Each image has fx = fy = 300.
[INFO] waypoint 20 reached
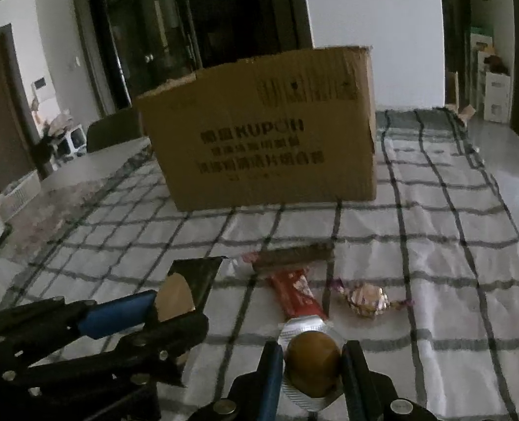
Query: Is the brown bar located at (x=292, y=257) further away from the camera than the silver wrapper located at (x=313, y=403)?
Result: yes
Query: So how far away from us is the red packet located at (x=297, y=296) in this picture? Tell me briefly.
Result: Roughly 18.6 cm.
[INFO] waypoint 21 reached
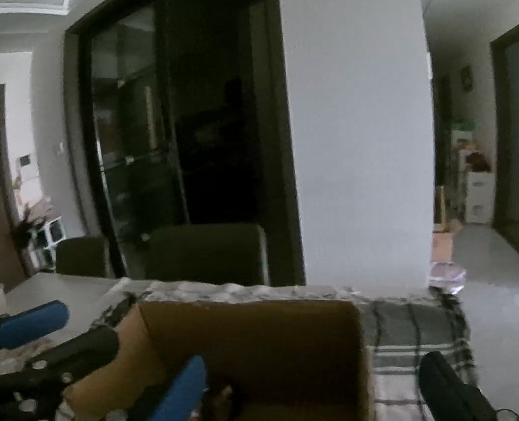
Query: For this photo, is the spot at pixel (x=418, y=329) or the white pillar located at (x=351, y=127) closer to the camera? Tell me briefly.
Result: That would be the spot at pixel (x=418, y=329).
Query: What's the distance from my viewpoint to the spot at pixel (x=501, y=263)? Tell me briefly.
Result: Depth: 182.1 cm.
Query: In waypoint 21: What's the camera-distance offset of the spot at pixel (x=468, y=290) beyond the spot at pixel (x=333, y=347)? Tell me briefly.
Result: It's 132.0 cm deeper.
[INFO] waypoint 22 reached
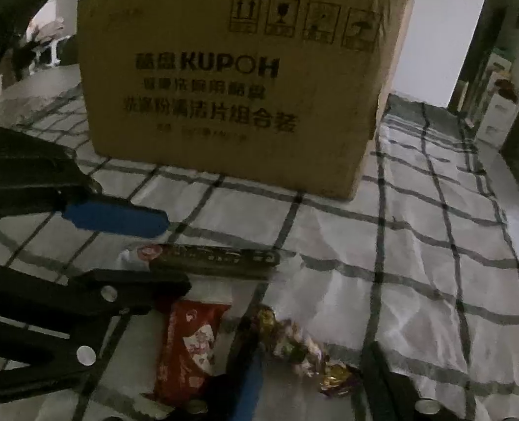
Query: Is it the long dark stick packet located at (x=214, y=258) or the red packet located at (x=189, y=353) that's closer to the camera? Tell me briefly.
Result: The red packet is closer to the camera.
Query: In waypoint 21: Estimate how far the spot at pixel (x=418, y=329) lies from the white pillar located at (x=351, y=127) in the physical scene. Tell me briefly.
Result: Roughly 96.6 cm in a straight line.
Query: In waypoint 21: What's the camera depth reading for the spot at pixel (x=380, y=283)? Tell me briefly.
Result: It's 131.3 cm away.
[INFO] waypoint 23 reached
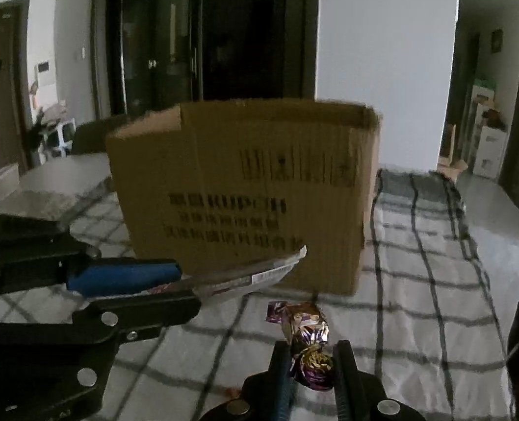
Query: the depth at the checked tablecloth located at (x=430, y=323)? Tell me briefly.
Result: About 21.2 cm from the camera.
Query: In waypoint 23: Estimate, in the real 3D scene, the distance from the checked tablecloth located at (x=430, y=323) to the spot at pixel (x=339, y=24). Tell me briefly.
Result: Around 132.0 cm.
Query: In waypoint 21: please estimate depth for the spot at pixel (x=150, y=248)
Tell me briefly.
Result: Its depth is about 81.0 cm.
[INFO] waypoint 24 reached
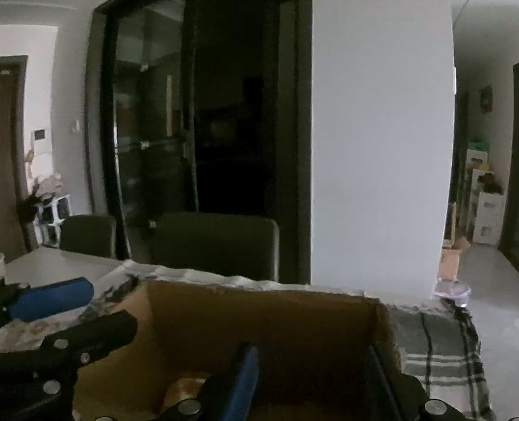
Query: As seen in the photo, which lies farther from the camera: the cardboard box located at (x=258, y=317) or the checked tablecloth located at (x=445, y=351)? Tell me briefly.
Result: The checked tablecloth is the more distant one.
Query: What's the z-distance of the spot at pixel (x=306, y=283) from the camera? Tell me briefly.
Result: Around 142.6 cm.
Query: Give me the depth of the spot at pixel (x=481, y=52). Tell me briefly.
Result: Depth: 250.5 cm.
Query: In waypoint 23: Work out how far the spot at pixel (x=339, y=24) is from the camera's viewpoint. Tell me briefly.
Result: 112.8 cm.
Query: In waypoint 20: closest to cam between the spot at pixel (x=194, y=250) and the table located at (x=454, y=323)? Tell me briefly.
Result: Should be the table located at (x=454, y=323).
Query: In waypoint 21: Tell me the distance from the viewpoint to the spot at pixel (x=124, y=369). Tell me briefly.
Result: It's roughly 25.1 cm from the lens.
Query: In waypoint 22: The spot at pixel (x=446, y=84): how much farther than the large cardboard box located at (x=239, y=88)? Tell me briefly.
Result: Roughly 85.5 cm.
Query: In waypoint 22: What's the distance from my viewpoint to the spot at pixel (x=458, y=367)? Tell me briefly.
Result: It's roughly 10.9 cm from the lens.
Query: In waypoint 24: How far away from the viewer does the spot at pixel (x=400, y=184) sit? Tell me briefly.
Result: Somewhere near 115.3 cm.
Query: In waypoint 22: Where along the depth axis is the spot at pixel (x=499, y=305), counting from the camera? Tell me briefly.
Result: Estimated at 13.7 cm.
